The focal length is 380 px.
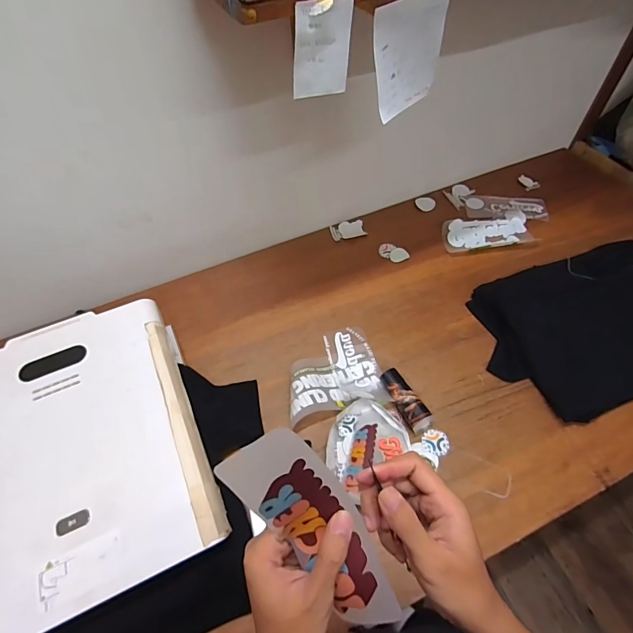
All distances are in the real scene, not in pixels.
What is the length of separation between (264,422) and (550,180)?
3.818ft

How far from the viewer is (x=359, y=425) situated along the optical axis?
31.76 inches

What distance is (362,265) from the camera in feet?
3.594

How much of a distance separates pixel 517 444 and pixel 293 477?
0.722m

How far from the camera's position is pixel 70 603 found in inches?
20.15

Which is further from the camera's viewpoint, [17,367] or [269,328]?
[269,328]

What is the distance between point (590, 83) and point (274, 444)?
60.29 inches

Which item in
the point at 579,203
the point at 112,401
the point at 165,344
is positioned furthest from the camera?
the point at 579,203

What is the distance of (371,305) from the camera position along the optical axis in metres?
1.017

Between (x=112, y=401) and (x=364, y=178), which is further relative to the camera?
(x=364, y=178)

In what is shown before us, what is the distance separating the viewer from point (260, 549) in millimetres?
272

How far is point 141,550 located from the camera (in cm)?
54.9

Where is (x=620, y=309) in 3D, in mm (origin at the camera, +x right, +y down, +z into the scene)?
(761, -16, 982)

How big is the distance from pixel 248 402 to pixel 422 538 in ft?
2.016

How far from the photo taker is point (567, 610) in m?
1.279

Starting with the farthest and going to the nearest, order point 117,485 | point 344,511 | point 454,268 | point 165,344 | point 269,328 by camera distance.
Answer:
1. point 454,268
2. point 269,328
3. point 165,344
4. point 117,485
5. point 344,511

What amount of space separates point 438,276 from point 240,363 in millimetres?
588

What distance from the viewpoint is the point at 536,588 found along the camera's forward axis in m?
1.321

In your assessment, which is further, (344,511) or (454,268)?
(454,268)

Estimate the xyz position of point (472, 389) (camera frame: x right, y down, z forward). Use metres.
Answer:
(0.350, 0.166, 0.870)

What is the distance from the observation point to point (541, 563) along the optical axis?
1.354 metres

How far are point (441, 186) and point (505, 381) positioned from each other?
67.9 cm

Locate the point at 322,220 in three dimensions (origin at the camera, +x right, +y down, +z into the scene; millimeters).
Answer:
(15, -288, 1155)
